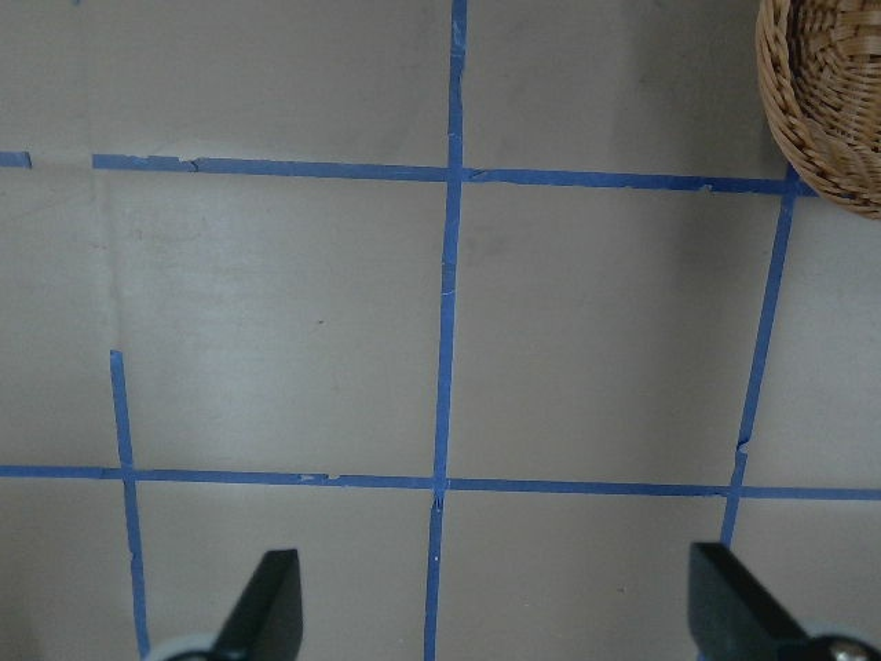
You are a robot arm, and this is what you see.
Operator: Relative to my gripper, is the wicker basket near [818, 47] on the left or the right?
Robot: right
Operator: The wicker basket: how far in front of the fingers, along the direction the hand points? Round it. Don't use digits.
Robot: twenty-eight centimetres
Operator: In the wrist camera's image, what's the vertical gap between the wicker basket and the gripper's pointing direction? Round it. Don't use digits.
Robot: twenty-one centimetres up
